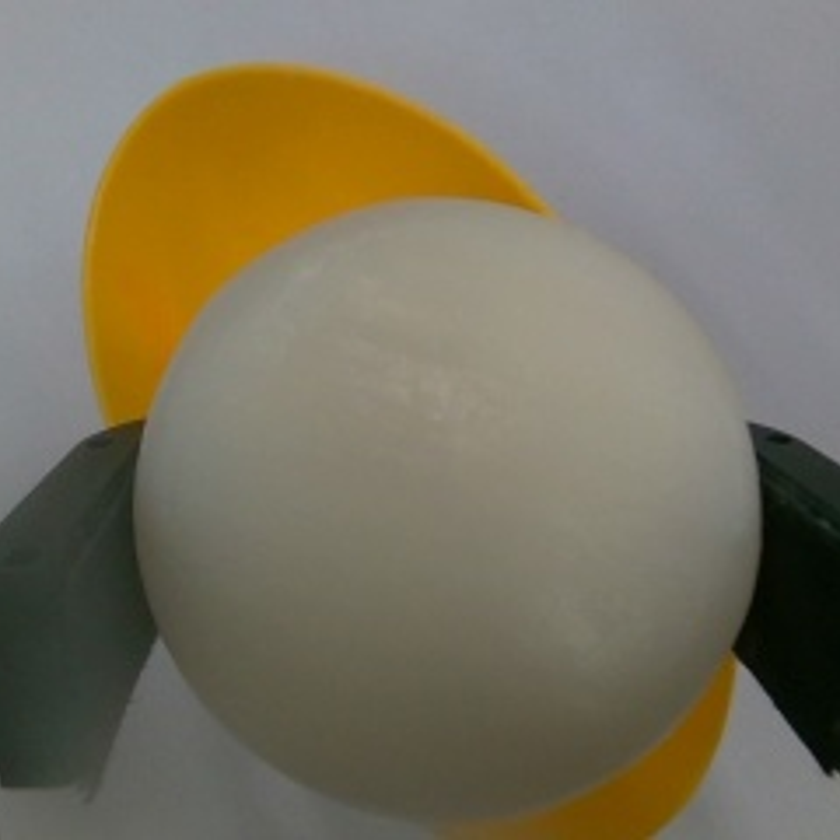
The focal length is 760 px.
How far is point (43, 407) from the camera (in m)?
0.172
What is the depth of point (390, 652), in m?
0.068
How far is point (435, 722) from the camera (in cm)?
6.9
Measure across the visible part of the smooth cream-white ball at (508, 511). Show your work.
True size ≈ 6.2 cm
Endpoints: (138, 511), (757, 511)
Size in the image = 757 - 138 = 619 px
